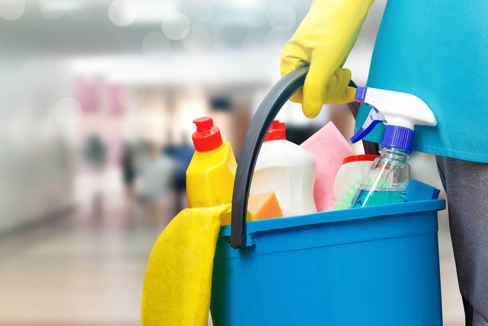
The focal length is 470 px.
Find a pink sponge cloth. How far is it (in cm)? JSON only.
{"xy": [326, 162], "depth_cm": 74.5}
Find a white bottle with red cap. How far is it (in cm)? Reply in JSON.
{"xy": [285, 173], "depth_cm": 66.5}
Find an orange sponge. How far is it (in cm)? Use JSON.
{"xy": [264, 205], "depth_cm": 58.8}
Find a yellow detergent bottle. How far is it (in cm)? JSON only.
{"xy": [210, 167], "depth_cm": 59.3}
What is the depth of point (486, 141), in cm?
47.1
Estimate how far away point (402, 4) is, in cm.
56.0
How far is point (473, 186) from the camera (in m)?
0.501
